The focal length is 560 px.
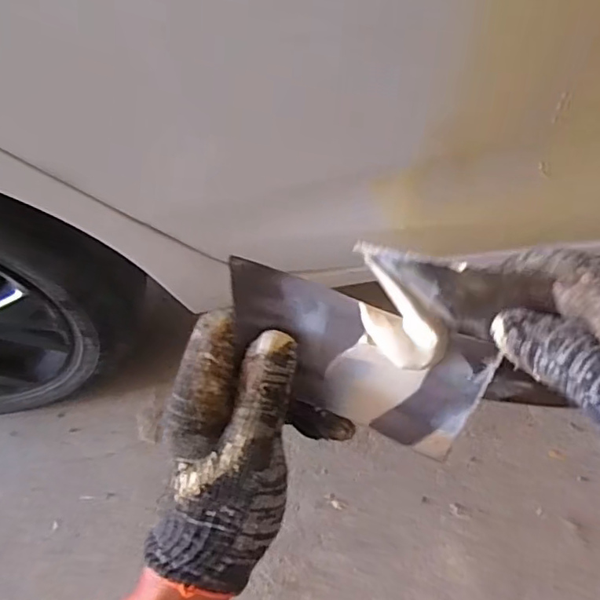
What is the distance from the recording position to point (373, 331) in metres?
0.261

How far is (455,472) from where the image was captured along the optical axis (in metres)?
0.792

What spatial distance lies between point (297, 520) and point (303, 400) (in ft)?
1.809

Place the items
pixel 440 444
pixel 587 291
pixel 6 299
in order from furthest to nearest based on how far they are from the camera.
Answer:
1. pixel 6 299
2. pixel 440 444
3. pixel 587 291

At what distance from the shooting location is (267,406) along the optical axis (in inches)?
10.53

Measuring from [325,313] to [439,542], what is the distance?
0.593 metres

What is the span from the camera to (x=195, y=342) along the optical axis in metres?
0.276

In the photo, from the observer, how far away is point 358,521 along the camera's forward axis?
776 mm

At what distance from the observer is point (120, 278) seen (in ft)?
2.235

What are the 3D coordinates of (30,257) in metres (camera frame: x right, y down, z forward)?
(-0.287, -0.046, 0.602)

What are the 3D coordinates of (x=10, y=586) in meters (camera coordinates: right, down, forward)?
(-0.362, 0.358, 0.707)

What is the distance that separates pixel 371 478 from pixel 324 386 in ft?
1.855

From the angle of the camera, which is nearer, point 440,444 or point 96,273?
point 440,444

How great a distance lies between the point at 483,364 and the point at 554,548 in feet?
1.983

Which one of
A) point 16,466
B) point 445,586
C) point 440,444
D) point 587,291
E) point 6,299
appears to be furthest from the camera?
point 16,466

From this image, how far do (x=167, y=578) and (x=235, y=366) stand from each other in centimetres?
9.9

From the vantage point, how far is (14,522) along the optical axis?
74.4 cm

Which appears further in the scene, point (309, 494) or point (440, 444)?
point (309, 494)

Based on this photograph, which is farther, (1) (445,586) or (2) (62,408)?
(2) (62,408)

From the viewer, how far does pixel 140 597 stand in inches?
10.21

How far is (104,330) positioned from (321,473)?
364 millimetres

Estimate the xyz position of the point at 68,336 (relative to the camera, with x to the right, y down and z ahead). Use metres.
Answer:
(-0.285, 0.045, 0.697)

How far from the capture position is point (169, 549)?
0.254 meters
